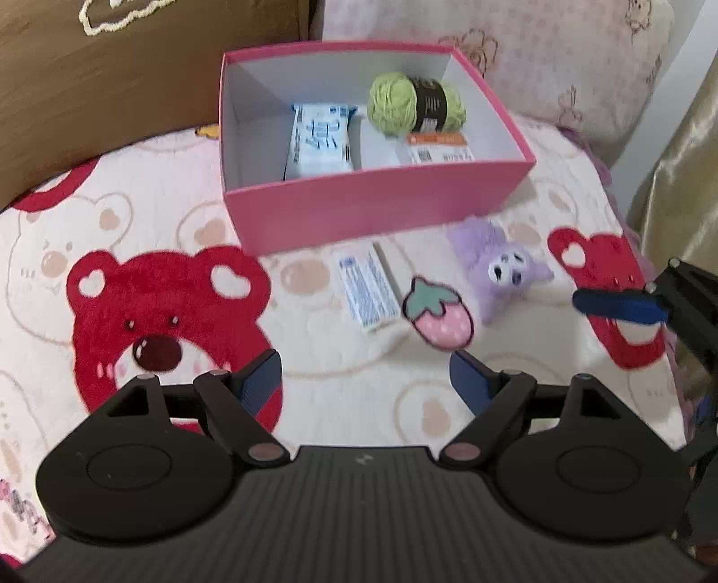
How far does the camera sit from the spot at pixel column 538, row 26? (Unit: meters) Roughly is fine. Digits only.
0.32

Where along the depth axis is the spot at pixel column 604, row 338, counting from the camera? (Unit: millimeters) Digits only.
337

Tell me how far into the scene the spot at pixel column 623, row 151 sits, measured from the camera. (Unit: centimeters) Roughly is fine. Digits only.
73

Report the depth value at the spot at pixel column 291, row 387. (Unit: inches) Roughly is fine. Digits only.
11

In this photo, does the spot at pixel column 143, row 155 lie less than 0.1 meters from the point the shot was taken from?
No

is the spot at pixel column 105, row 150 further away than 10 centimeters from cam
Yes

